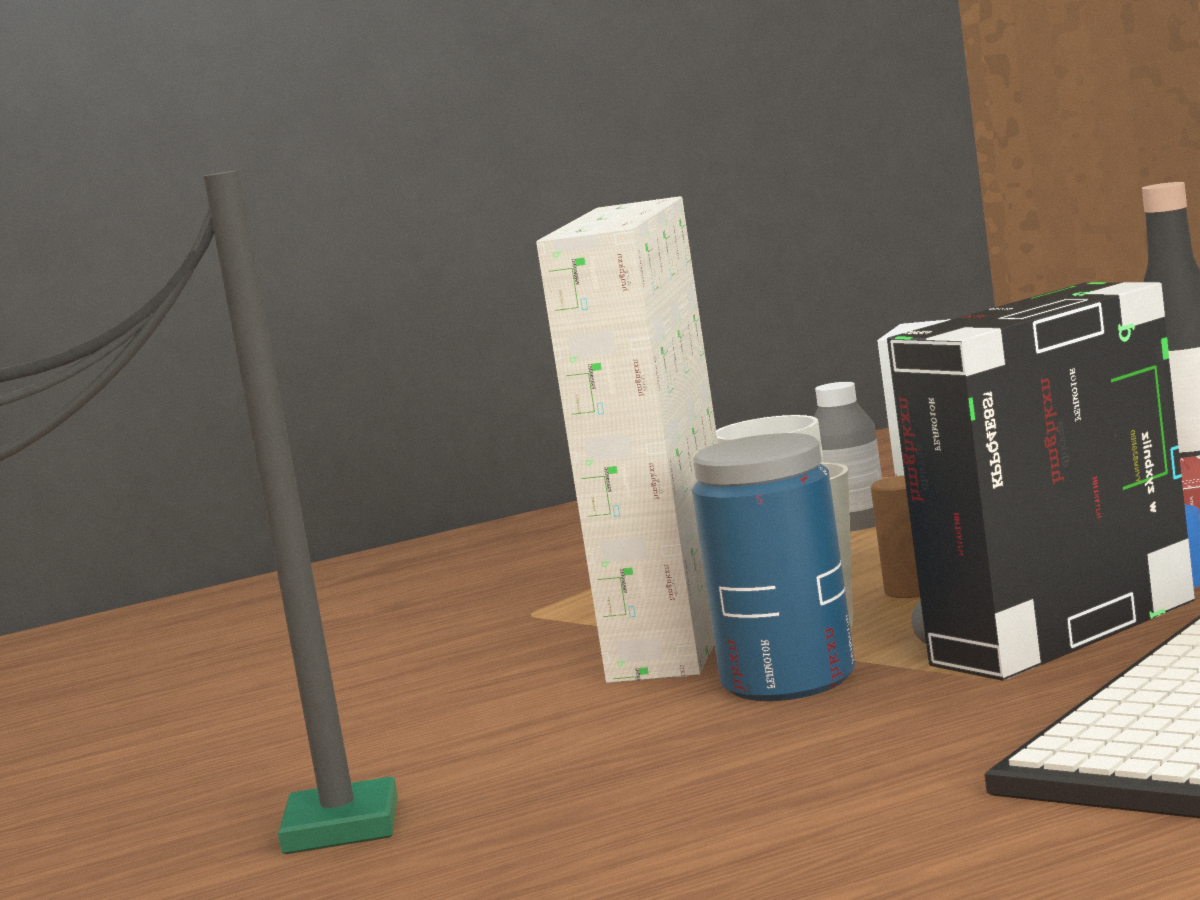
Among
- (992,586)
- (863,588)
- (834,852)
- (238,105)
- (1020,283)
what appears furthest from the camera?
(1020,283)

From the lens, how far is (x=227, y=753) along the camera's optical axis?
136.4 cm

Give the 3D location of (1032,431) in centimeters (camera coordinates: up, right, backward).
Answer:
(1.1, 25.0, -127.1)

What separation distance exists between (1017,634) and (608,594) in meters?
0.257

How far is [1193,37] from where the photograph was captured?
177.87 inches

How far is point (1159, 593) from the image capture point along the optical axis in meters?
1.345

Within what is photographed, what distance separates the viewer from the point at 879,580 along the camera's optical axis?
5.013 feet

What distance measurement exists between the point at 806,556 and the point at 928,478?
85 millimetres

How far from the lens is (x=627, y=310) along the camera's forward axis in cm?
133.2

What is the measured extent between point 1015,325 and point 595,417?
0.863ft

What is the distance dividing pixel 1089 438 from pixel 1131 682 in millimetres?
177

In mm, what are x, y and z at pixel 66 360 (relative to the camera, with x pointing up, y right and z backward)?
(47, -278, -1143)

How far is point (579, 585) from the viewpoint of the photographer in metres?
1.644

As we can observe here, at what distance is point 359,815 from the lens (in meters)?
1.169

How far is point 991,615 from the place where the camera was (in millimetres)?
1265

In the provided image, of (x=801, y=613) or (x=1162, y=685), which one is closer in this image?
(x=1162, y=685)

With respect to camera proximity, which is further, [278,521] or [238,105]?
[238,105]
